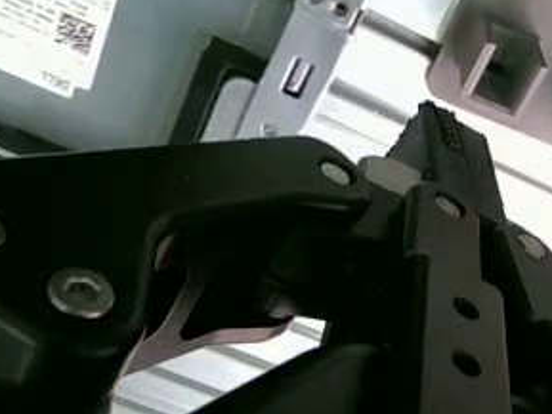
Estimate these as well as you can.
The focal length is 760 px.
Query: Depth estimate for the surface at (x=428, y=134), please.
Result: 0.149 m.
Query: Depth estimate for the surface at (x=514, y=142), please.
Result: 0.383 m.
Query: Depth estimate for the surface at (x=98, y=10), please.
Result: 0.218 m.
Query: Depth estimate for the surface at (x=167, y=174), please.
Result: 0.103 m.
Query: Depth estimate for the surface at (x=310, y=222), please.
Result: 0.113 m.
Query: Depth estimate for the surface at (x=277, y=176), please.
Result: 0.112 m.
